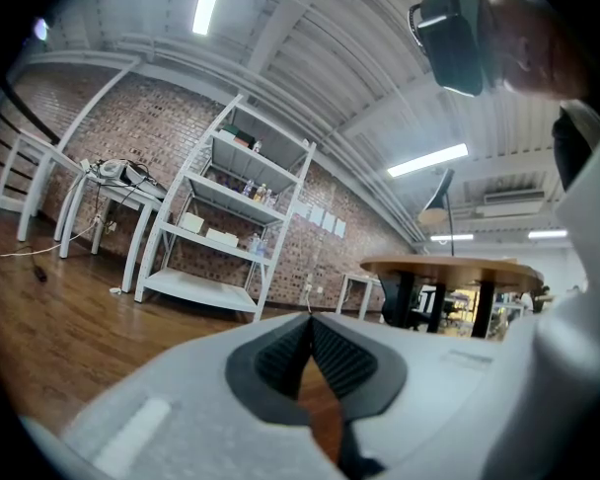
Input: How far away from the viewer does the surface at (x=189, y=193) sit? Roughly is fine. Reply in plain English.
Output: The picture puts the surface at (x=189, y=193) at a depth of 130 centimeters.
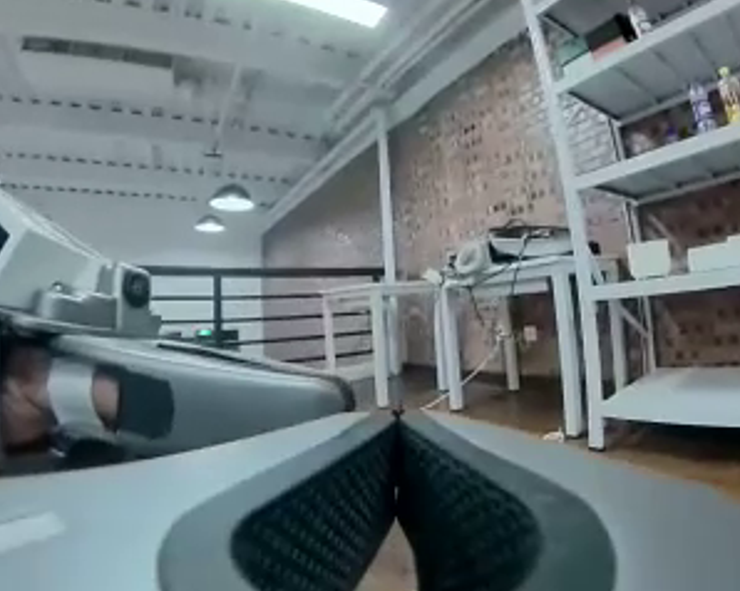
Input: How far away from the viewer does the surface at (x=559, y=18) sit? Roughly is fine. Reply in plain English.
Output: The picture puts the surface at (x=559, y=18) at a depth of 126 centimeters.
